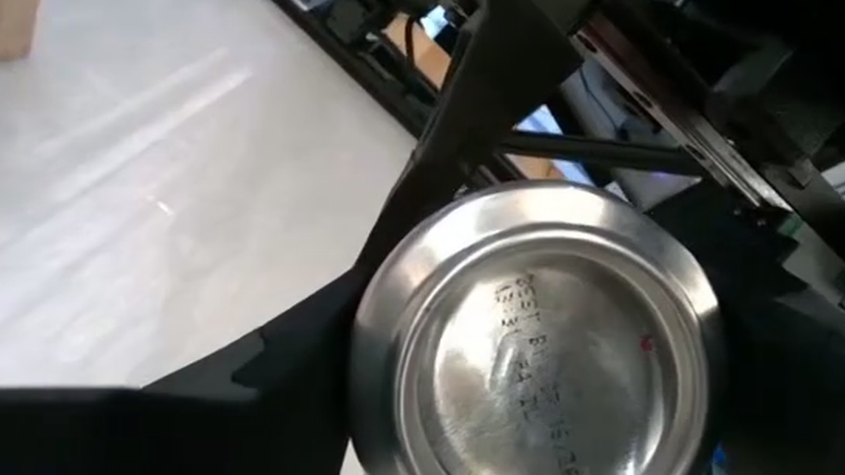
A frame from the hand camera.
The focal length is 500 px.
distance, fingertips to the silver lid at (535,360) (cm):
2.6
